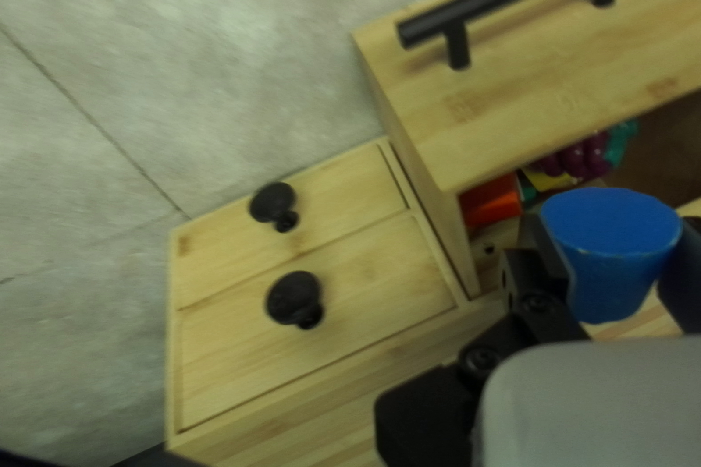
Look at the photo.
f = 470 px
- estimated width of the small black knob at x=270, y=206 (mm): 29
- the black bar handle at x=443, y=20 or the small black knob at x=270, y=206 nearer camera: black bar handle
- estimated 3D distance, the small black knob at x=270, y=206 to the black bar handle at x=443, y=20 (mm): 151
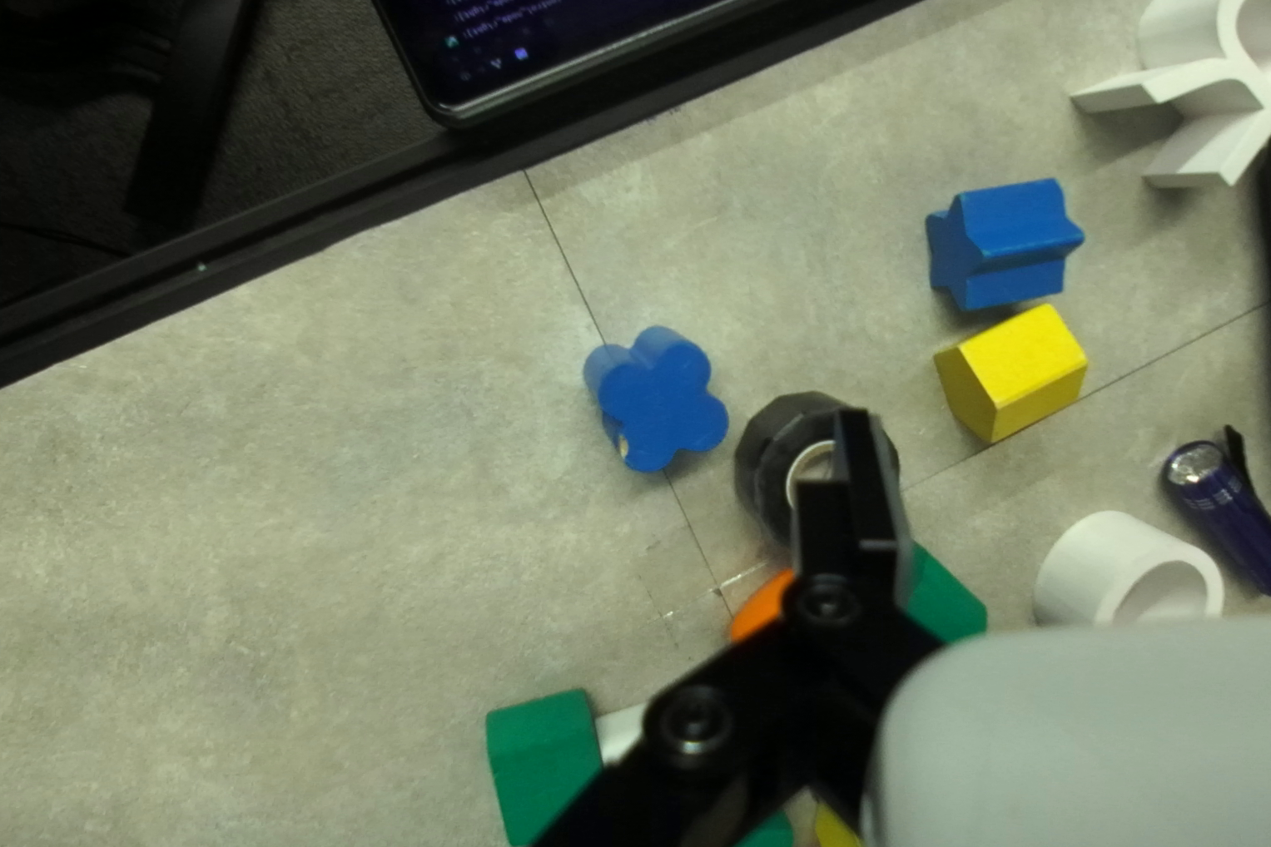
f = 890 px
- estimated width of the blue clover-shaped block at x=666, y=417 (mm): 36
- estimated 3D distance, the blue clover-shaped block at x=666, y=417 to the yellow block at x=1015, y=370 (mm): 131
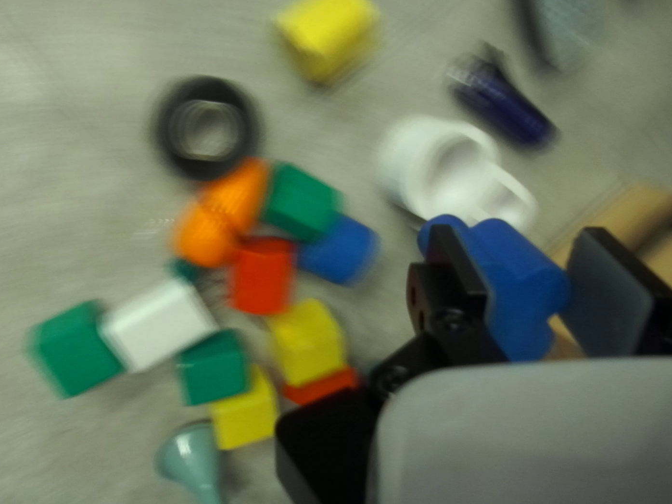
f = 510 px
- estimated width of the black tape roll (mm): 53
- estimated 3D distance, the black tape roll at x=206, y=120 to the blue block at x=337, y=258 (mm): 117
